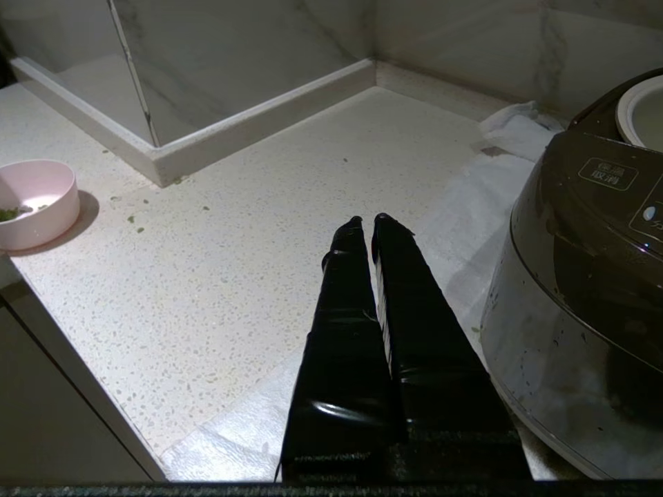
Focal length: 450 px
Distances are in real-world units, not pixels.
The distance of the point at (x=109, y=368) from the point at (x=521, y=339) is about 32 cm.
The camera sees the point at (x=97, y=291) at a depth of 44 cm.
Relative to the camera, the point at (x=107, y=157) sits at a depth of 61 cm.
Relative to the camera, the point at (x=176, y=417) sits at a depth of 34 cm.
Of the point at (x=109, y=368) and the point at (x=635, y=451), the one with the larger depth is the point at (x=109, y=368).
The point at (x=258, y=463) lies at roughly 31 cm from the camera.
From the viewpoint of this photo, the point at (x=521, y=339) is 25 cm away.
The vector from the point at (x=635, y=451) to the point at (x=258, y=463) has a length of 23 cm.
